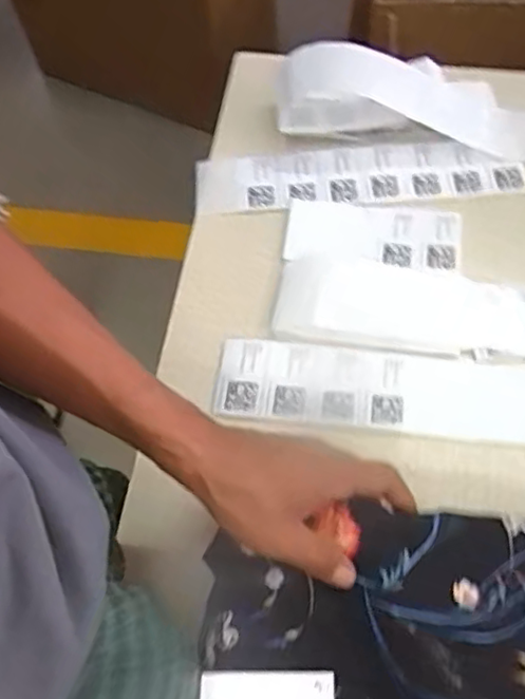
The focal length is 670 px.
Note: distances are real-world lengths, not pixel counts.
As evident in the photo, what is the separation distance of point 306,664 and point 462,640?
0.092 meters

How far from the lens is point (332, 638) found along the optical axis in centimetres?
38.7

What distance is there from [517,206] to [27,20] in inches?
59.17

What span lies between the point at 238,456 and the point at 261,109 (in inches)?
17.13

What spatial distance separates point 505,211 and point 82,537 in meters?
0.463

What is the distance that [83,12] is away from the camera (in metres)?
1.592

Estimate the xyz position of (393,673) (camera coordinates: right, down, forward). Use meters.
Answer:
(0.075, 0.186, 0.370)

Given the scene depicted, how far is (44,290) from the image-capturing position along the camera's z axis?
1.227ft

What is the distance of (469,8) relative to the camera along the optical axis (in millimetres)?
959

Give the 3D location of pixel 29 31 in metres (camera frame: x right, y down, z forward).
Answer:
(-0.559, -0.764, 1.710)

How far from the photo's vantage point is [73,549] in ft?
1.034

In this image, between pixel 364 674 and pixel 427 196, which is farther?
pixel 427 196

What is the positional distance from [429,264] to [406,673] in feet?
1.074

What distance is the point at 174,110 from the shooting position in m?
1.640

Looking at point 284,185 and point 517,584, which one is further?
point 284,185

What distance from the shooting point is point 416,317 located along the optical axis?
539 millimetres

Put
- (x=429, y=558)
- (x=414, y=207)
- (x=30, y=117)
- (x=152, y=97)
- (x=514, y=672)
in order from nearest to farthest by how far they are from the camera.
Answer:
1. (x=514, y=672)
2. (x=429, y=558)
3. (x=414, y=207)
4. (x=152, y=97)
5. (x=30, y=117)

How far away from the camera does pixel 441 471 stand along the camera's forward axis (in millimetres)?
483

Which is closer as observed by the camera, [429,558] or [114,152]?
[429,558]

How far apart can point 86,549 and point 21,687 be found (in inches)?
2.50

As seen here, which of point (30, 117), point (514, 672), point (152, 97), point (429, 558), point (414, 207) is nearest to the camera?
point (514, 672)

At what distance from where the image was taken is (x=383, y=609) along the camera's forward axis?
1.261 feet

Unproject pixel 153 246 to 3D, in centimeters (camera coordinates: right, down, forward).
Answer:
(-23.4, -22.1, 149.2)
